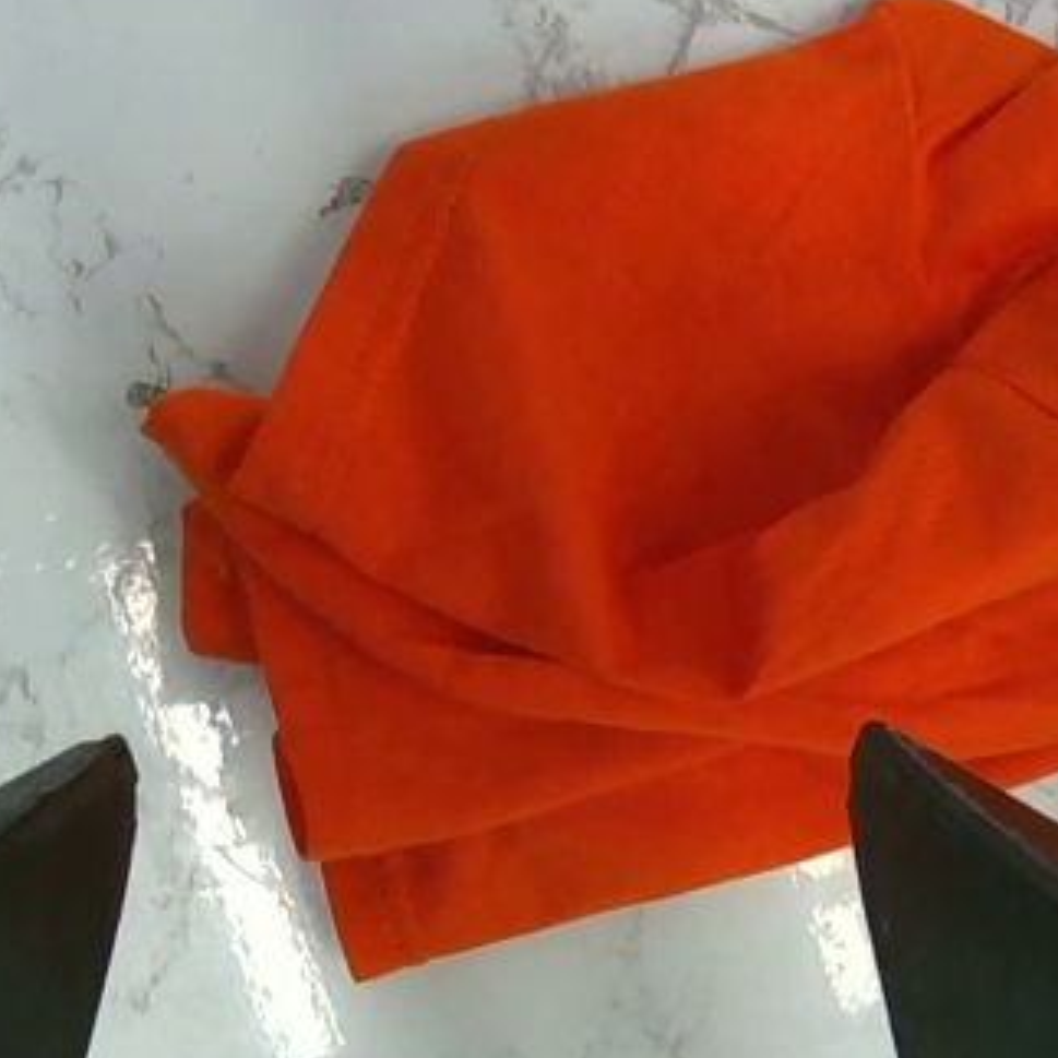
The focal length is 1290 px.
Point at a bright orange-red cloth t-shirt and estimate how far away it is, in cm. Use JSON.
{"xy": [944, 378], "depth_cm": 25.6}
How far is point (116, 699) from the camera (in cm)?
28.4
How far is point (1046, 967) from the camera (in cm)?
9.6
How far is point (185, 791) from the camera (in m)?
0.289
